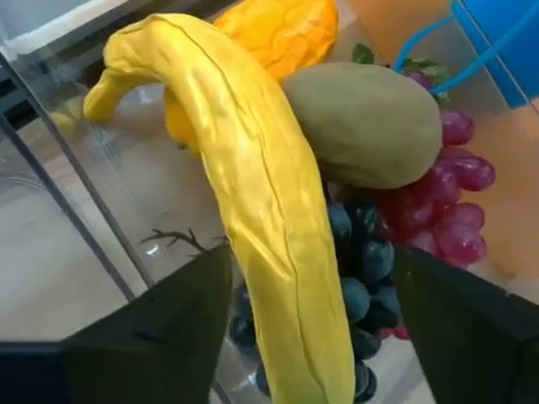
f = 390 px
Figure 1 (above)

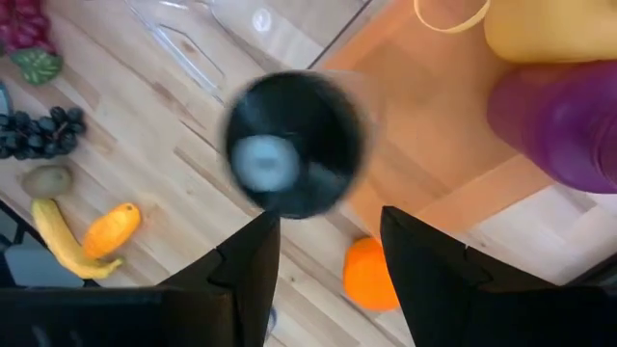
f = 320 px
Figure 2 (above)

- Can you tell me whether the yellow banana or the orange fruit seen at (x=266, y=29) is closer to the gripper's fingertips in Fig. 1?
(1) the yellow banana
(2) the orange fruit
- 1
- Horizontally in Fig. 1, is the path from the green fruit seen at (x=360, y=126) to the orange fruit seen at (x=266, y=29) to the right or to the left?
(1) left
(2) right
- 1
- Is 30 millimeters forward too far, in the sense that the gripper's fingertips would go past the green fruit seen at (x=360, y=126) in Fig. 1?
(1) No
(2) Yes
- 1
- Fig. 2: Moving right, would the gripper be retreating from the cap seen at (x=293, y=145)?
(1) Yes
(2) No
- 1
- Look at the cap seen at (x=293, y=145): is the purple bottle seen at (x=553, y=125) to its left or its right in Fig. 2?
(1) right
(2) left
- 1
